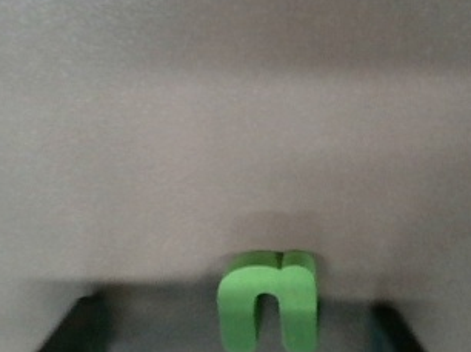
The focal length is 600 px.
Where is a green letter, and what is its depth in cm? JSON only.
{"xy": [287, 277], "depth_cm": 13.9}
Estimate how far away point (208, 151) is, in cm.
14.2
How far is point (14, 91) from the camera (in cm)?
14.2
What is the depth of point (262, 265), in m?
0.140
